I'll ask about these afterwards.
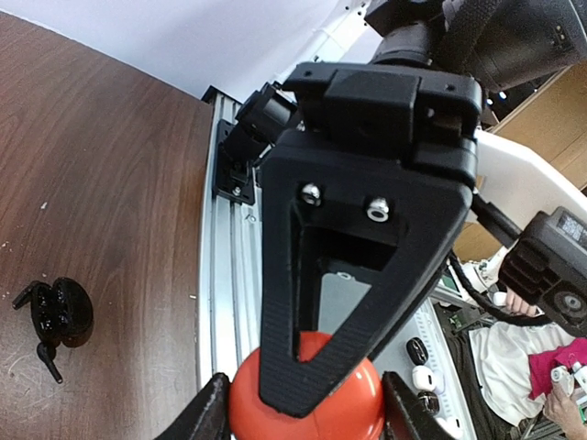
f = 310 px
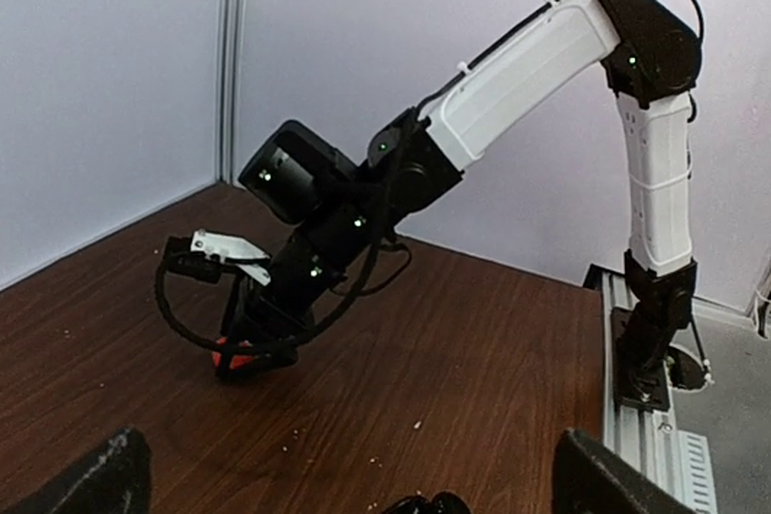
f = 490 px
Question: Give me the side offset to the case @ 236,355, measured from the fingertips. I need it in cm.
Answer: 10.8 cm left

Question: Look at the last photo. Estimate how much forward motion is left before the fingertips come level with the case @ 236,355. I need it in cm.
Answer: 27.7 cm

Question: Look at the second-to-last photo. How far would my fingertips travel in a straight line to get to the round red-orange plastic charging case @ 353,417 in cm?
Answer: 2.2 cm

